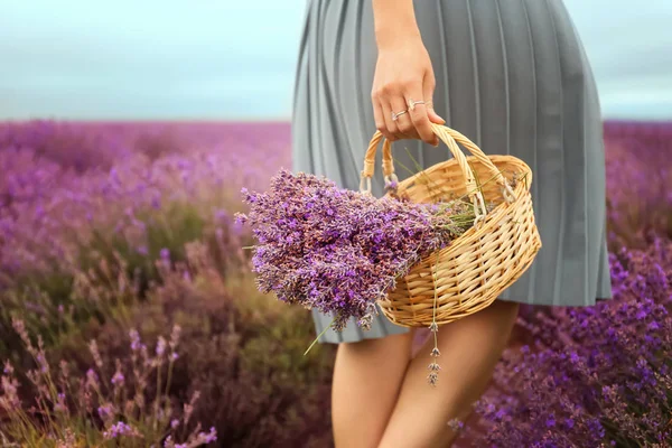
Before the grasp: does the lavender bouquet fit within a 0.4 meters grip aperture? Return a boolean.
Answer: True
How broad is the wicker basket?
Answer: 0.24 meters
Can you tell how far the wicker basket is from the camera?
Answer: 1.49 meters
